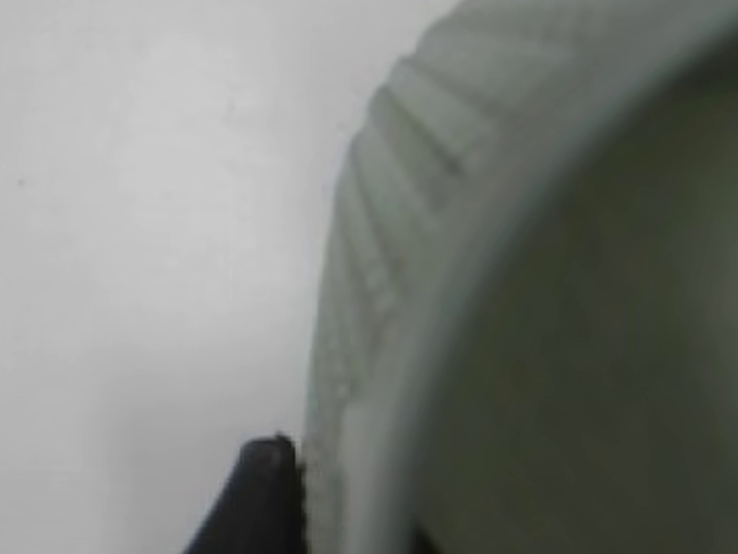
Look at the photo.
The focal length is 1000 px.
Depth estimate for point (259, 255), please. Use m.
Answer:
0.207 meters from the camera.
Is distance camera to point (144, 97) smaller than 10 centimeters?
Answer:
No.
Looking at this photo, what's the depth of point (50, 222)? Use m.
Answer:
0.207 meters from the camera.
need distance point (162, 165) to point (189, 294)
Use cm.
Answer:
Around 2.8 centimeters.
